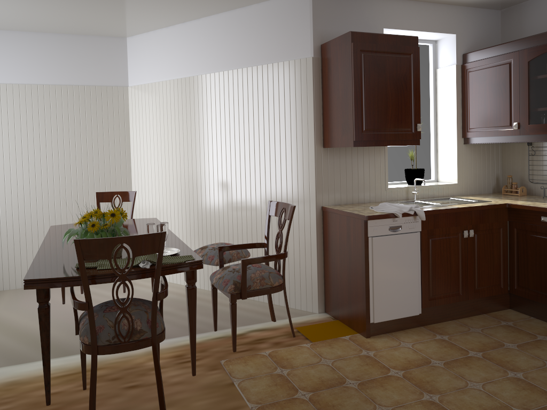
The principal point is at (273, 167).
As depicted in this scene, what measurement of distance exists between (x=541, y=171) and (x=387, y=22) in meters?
1.77

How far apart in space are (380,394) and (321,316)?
3.87ft

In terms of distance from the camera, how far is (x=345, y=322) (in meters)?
3.33

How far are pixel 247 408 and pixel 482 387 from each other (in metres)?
1.21

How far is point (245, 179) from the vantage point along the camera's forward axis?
3976mm

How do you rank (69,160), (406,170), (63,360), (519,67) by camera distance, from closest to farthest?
(63,360)
(519,67)
(406,170)
(69,160)

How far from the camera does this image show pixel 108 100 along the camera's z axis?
4.77 metres

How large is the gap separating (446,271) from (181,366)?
6.20 ft

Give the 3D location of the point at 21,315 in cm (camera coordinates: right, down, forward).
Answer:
(-200, 118, 374)

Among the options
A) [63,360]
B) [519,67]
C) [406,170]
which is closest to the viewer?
[63,360]

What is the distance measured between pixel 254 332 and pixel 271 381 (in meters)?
0.74

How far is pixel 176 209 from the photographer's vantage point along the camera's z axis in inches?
177

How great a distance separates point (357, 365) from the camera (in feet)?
8.87

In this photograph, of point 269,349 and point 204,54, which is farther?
point 204,54

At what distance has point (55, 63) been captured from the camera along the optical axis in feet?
15.1

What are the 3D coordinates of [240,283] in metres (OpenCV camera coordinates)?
(-0.18, 0.62, 2.50)

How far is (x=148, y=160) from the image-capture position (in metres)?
4.70

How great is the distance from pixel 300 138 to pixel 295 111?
0.70 ft

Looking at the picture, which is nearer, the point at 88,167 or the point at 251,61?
the point at 251,61

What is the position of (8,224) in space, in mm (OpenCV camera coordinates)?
(-2507, 542, 4473)

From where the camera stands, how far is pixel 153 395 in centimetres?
245

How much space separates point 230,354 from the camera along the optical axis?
2919mm

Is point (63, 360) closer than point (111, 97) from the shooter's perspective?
Yes
